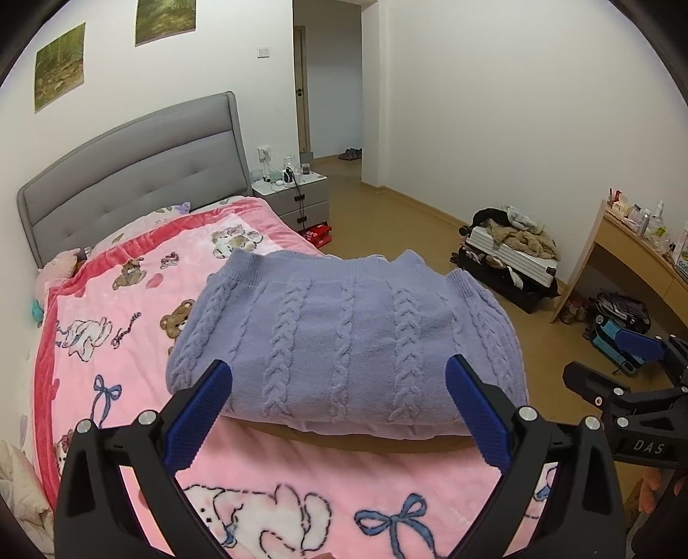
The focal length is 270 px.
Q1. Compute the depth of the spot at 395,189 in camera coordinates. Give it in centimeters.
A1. I'd estimate 251.8cm.

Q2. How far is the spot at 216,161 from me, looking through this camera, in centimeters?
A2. Its depth is about 132.3cm.

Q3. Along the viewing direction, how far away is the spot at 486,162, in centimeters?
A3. Somewhere near 156.5cm.

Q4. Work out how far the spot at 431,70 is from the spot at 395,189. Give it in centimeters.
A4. Straight line: 128.8cm.

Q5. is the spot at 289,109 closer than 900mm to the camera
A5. No

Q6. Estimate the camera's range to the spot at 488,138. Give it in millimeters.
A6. I'd say 1450mm.

